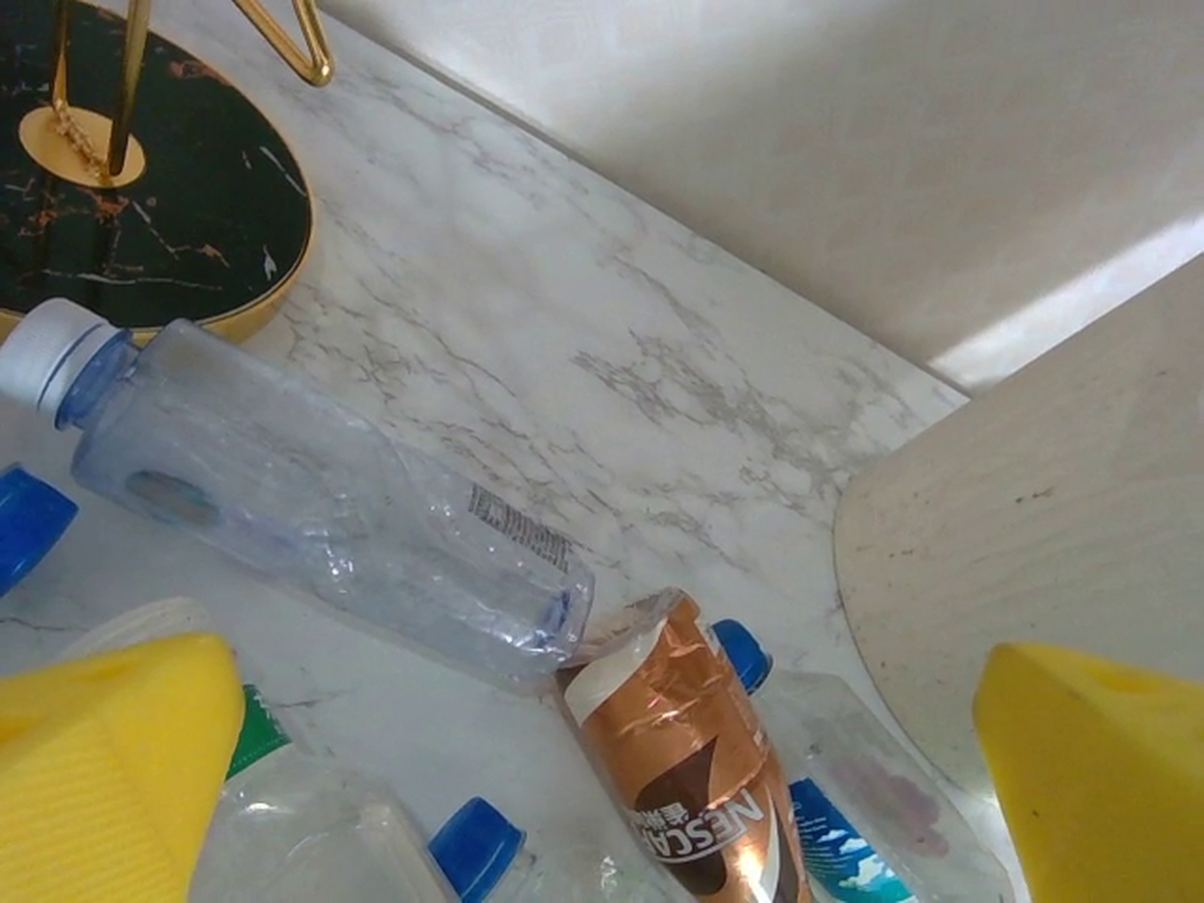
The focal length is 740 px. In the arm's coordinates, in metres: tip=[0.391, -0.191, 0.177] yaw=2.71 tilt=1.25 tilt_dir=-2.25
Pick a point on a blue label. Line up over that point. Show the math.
Blue label: at (851, 870)
Spot straight below the gripper: (311, 813)
Offset right in the picture: about 0.210 m
Offset up in the picture: about 0.008 m (measured parallel to the ground, though from here the point appears below the landing spot)
Picture right, in the arm's axes = (cos(yaw), sin(yaw)) = (cos(2.71), sin(2.71)) = (-0.908, 0.418)
Picture up, in the arm's axes = (-sin(yaw), cos(yaw)) = (-0.418, -0.908)
Move = offset right * picture right + offset up * picture up = 0.210 * (-0.908, 0.418) + 0.008 * (-0.418, -0.908) = (-0.194, 0.081) m
New position = tip + move = (0.391, -0.191) + (-0.194, 0.081) = (0.197, -0.110) m
Length of the move = sqrt((-0.194)^2 + 0.081^2) = 0.210 m
Lined up before moving (within 0.02 m)? 0.210 >= 0.02, so no
